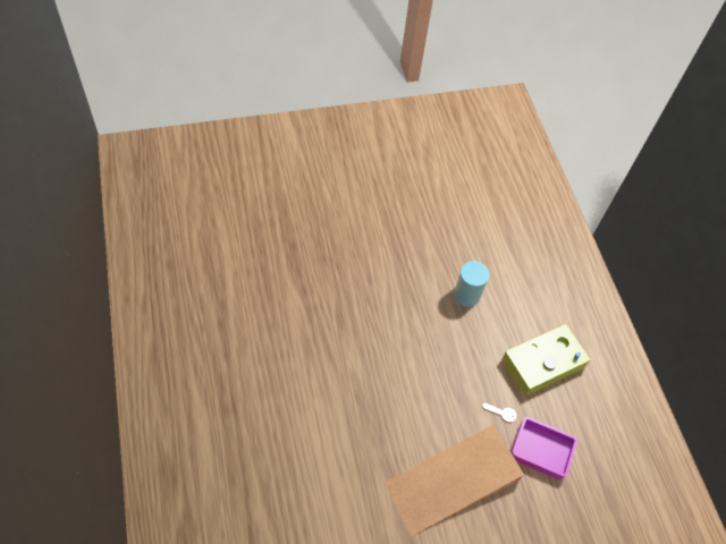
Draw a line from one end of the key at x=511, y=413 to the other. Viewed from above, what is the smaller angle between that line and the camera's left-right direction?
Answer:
13°
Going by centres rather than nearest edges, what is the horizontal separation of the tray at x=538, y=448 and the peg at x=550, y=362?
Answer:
4.7 inches
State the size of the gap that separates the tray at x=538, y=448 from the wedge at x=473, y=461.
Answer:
0.2 inches
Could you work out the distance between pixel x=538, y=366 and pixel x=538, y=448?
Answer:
4.5 inches
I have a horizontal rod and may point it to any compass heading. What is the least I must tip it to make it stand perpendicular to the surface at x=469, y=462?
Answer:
81°
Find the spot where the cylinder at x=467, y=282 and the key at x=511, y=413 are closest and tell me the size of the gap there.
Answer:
6.2 inches
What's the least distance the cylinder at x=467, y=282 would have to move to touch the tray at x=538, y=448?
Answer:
7.5 inches
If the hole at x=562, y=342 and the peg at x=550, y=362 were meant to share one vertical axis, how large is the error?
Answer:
1.7 inches
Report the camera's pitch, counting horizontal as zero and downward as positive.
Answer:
58°
